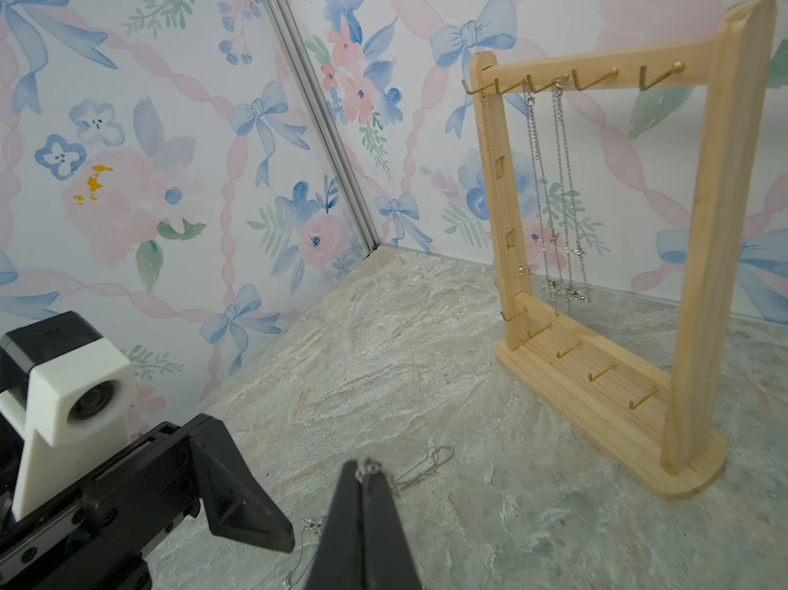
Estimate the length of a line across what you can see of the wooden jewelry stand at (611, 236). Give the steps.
Physical size ≈ 22.5 cm
Opposite edges: (491, 223), (739, 251)
Size in the image = √((739 - 491)² + (251 - 223)²) = 250 px
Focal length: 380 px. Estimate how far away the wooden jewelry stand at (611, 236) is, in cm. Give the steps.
Depth = focal length × physical size / size in the image = 380 × 22.5 / 250 = 34.2 cm
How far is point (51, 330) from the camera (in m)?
0.16
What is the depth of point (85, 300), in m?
0.65
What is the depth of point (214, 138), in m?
0.75
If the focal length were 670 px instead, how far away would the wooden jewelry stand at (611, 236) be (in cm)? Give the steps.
Depth = focal length × physical size / size in the image = 670 × 22.5 / 250 = 60.3 cm
